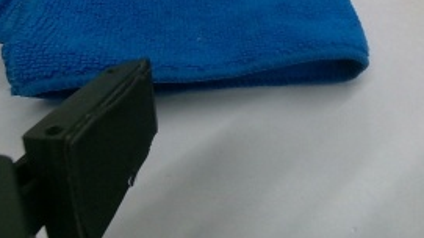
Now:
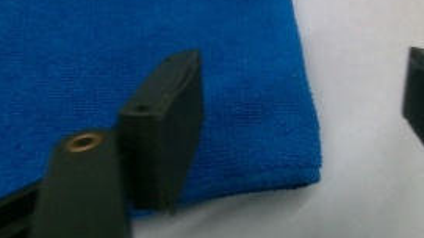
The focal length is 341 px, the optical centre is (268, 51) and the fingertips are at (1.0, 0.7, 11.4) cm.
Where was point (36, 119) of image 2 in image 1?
[133, 14]
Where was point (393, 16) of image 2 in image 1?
out of view
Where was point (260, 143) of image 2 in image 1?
[322, 30]
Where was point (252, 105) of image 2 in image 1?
[312, 8]
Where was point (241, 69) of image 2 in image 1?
out of view
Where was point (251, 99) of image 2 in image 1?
[310, 4]
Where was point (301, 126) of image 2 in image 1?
[350, 25]
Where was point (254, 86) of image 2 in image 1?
out of view
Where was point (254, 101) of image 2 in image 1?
[313, 6]
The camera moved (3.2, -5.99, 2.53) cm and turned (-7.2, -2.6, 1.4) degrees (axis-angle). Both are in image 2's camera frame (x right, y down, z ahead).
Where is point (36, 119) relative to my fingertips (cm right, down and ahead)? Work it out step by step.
Same point in image 1: (133, 14)
Lens distortion: small
Without the rotation = (133, 14) rotated by (7.2, 2.6, -1.4) degrees = (147, -26)
Shift in y = -26 - 119 = -145 px
Pixels from centre = -26 - 51 = -77 px
Depth = (focal length × move down - pixels from centre × move ahead) / shift = (341 × (-5.99) - (-77) × 2.53) / (-145) = (-2042.59 - (-194.81)) / (-145) = -1847.78 / (-145) = 12.7 cm
Right of the camera = (x - centre x) × depth / focal length = (36 - 268) × 12.7 / 341 = -8.6 cm
Down from the camera = (y - centre y) × depth / focal length = (119 - 51) × 12.7 / 341 = 2.5 cm
From the fingertips = (right, down, depth) - fingertips = (-8.6, 2.5, 12.7) - (1.0, 0.7, 11.4) = (-9.6, 1.8, 1.3) cm
Is that point where the fingertips would close? no
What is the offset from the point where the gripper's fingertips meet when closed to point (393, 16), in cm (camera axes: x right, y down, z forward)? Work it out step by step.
Same point in image 1: out of view, so can't triangulate
Depth by eye ≈ 17.8 cm
Right of the camera = (x - centre x) × depth / focal length = (393 - 268) × 17.8 / 341 = 6.5 cm
Down from the camera = (y - centre y) × depth / focal length = (16 - 51) × 17.8 / 341 = -1.8 cm
From the fingertips = (right, down, depth) - fingertips = (6.5, -1.8, 17.8) - (1.0, 0.7, 11.4) = (5.5, -2.5, 6.4) cm
Is that point where the fingertips would close? no
